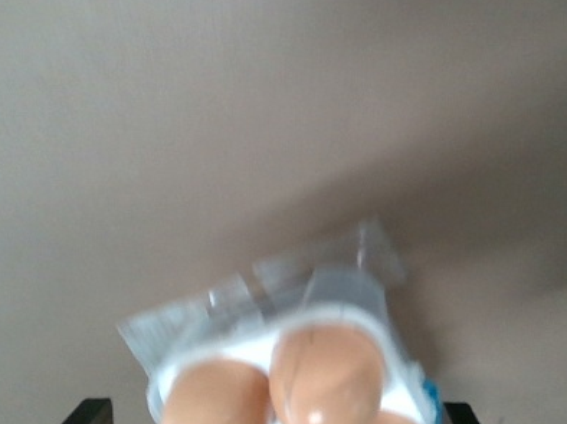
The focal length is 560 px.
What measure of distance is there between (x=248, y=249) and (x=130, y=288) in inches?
2.32

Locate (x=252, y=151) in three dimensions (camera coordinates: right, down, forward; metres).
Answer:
(-0.011, -0.023, 0.215)

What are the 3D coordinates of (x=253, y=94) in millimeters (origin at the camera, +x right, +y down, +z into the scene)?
(-11, -43, 205)

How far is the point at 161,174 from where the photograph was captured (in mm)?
225

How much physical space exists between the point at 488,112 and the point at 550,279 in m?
0.074

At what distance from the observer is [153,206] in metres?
0.232

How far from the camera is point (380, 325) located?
204mm

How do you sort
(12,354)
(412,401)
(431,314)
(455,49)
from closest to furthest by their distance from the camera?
(455,49) < (412,401) < (431,314) < (12,354)

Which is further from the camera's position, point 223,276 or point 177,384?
point 223,276

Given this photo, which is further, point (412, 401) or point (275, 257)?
point (275, 257)

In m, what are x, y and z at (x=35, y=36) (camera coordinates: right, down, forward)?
(-0.091, -0.065, 0.211)

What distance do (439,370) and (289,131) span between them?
0.408 ft

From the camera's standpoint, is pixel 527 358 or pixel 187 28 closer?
pixel 187 28

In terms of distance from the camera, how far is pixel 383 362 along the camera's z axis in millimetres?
201

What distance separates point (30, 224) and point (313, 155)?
127mm

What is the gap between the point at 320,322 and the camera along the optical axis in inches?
7.98

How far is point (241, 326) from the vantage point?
22.5cm

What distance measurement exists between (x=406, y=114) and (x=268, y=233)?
73 millimetres

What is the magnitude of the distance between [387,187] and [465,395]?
0.107 metres

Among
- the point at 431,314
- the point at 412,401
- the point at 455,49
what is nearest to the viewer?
the point at 455,49

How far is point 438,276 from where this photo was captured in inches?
8.77

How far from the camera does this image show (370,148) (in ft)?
0.676

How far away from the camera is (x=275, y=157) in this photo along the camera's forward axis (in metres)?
0.214
